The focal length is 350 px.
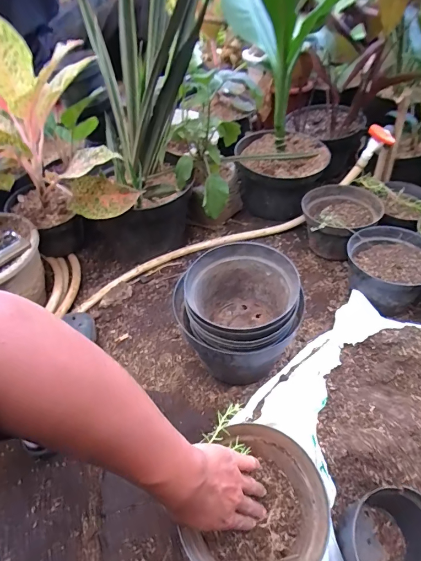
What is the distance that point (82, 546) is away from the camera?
517mm

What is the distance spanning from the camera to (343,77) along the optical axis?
2.870 feet

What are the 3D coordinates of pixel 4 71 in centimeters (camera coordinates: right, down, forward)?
(-39.0, -39.4, 66.3)

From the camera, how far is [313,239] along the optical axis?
0.877 metres

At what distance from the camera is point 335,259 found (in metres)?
0.866

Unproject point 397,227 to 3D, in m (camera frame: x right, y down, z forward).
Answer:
(0.406, -0.115, 0.763)

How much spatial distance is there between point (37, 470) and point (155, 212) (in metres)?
0.529

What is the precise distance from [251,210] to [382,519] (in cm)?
74.3

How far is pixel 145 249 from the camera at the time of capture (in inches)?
34.13

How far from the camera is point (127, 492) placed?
543 mm

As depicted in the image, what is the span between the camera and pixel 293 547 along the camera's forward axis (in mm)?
463

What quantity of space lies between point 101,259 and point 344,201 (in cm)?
64.1

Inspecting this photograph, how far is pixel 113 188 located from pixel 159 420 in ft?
1.743

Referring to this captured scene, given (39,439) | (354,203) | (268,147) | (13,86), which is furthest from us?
(268,147)

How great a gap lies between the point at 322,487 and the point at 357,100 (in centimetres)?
94.9

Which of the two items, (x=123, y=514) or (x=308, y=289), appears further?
(x=308, y=289)

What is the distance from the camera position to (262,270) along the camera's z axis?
0.619m

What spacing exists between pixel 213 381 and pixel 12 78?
2.265 feet

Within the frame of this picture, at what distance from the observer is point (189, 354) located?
0.710 meters

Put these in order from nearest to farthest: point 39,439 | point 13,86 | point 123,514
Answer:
point 39,439, point 123,514, point 13,86

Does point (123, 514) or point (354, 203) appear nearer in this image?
point (123, 514)

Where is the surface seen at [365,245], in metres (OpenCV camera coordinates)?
(0.343, -0.078, 0.778)
